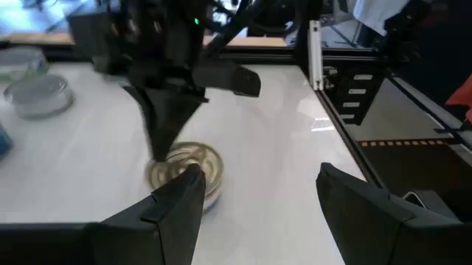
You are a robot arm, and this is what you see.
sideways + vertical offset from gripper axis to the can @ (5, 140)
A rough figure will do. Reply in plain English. Shift 323 mm left and 61 mm down.
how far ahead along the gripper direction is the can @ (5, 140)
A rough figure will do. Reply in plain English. The can @ (5, 140): 198 mm.
